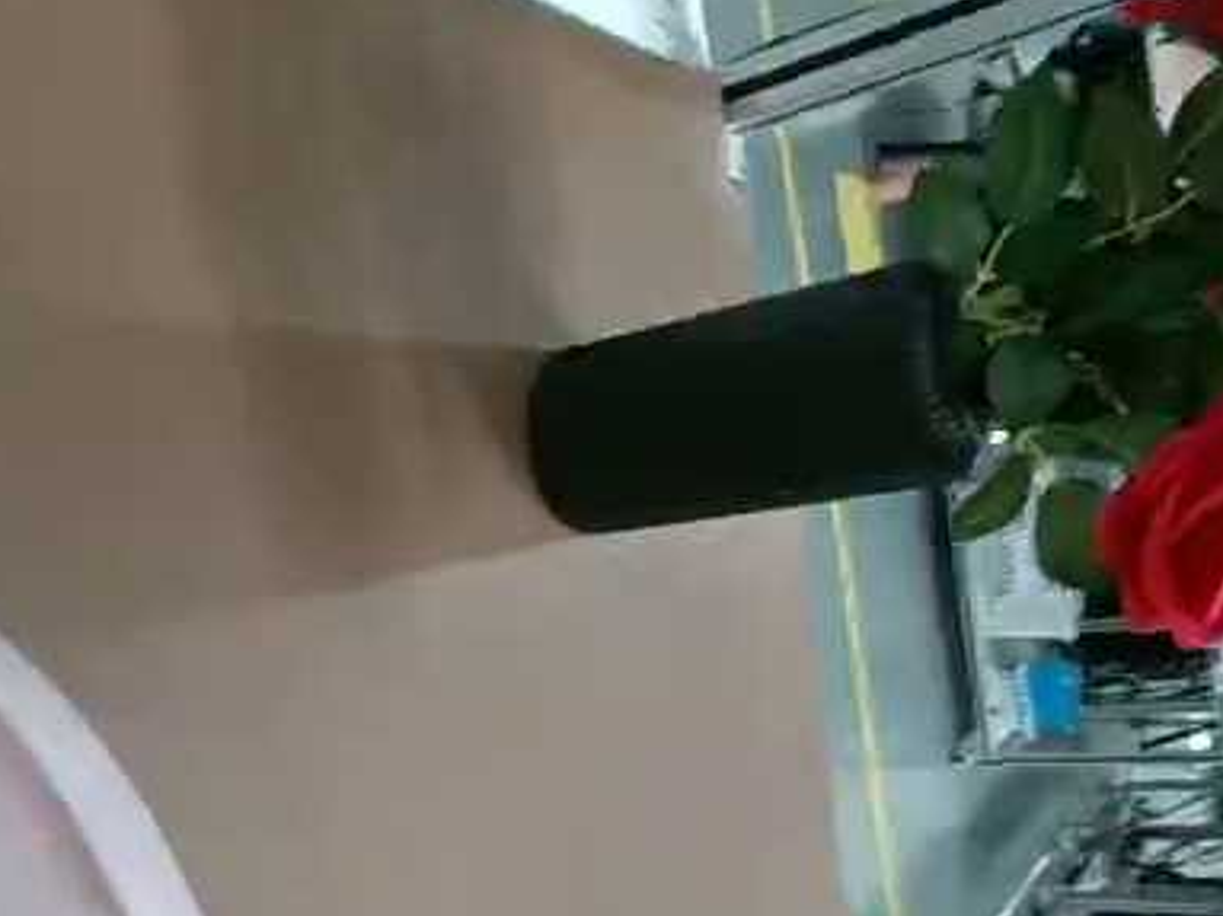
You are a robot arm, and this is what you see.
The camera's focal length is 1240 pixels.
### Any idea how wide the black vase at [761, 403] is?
8.9 cm

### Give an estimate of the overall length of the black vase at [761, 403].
20.1 cm

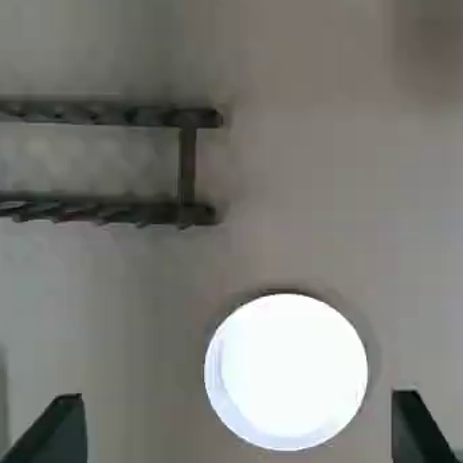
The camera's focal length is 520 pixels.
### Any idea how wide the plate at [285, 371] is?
18.5 cm

